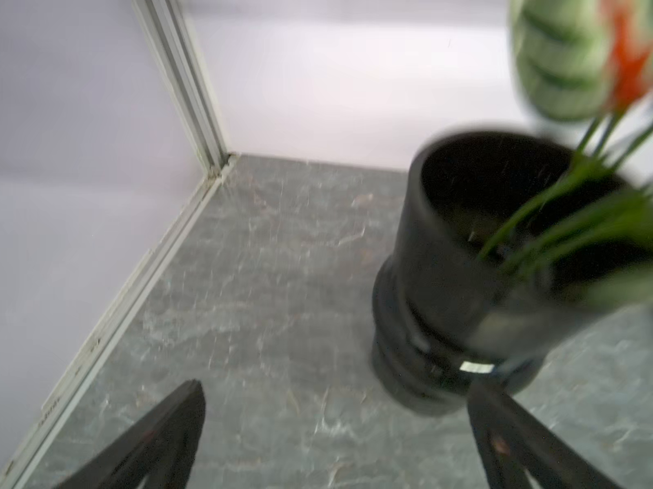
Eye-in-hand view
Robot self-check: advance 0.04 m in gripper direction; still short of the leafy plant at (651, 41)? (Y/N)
N
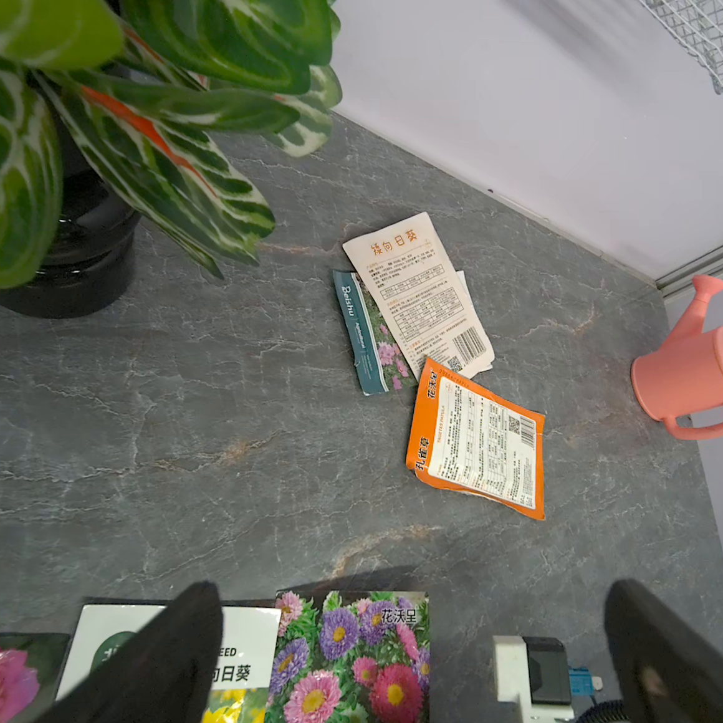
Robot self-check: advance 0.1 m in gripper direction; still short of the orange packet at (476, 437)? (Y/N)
Y
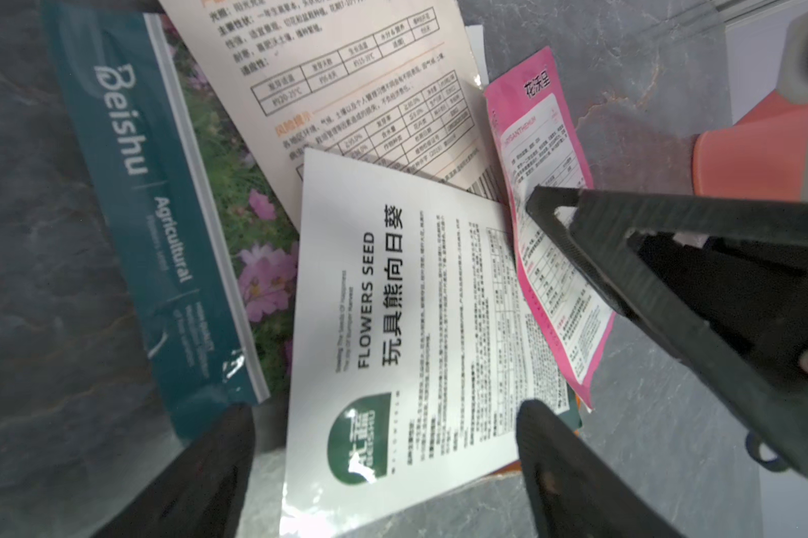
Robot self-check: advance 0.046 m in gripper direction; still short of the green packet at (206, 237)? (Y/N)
N
